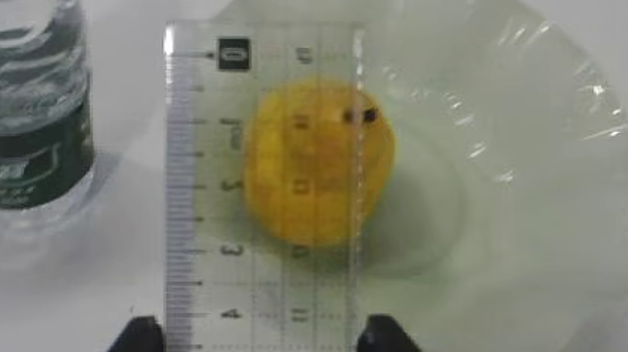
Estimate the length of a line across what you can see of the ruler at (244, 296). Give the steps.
Actual size ≈ 3.2 cm
Edge pixels: (167, 296), (355, 296)
Size in pixels = 355 - 167 = 188 px
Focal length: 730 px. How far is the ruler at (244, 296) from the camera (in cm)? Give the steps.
Depth = focal length * actual size / size in pixels = 730 * 3.2 / 188 = 12.4 cm
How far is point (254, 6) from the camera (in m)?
0.36
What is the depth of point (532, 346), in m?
0.31
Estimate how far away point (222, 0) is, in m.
0.43
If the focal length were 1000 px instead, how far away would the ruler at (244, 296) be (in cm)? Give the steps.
Depth = focal length * actual size / size in pixels = 1000 * 3.2 / 188 = 17.0 cm
